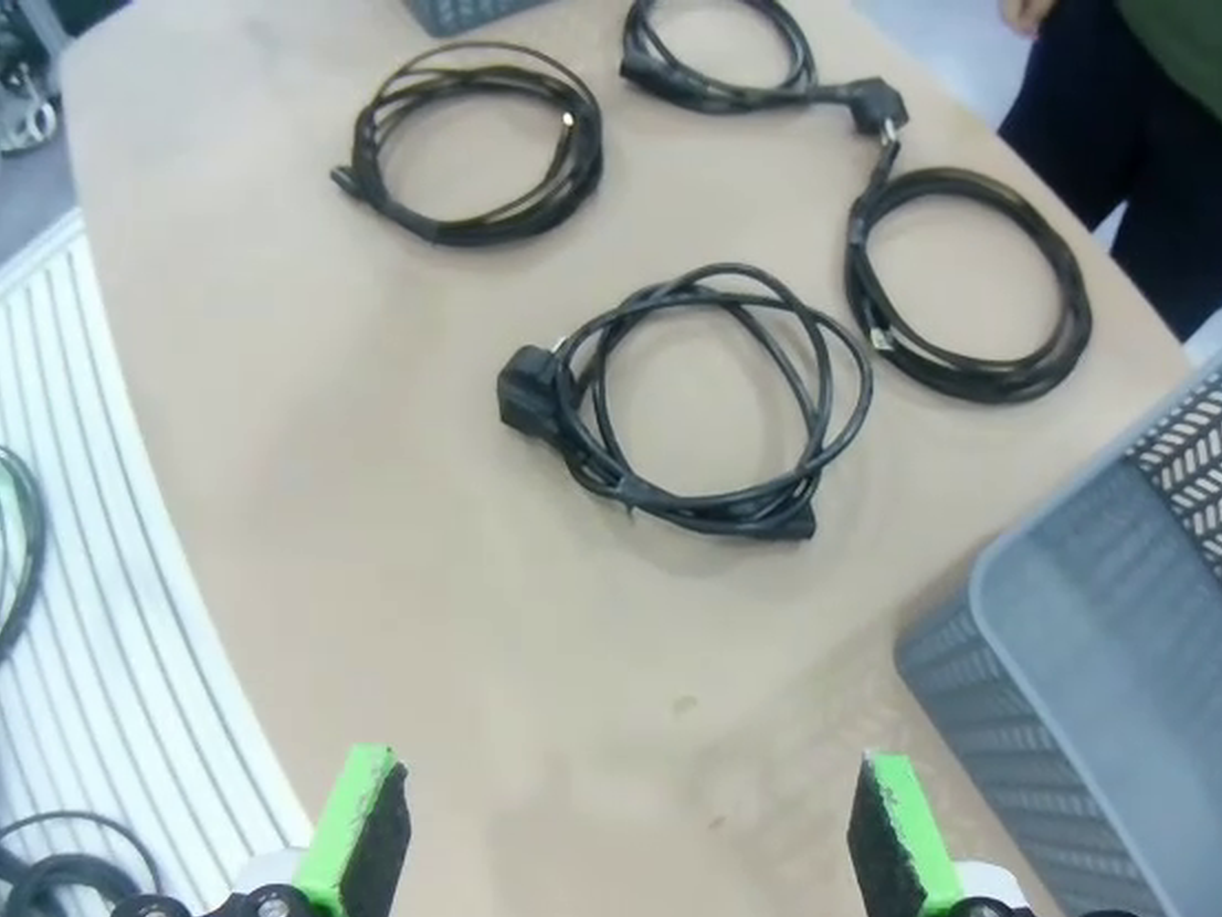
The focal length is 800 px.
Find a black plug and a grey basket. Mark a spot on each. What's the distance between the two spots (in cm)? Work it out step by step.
Black plug: at (529, 403), depth ≈ 38.3 cm
Grey basket: at (1156, 675), depth ≈ 39.9 cm
Offset across the image ≈ 36.9 cm
Depth offset = 39.9 - 38.3 = 1.6 cm
Distance = sqrt(offset across the image^2 + depth offset^2) = sqrt(36.9^2 + 1.6^2) = 36.9 cm
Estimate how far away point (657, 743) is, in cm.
37.5
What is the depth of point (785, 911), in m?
0.358
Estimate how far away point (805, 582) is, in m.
0.402
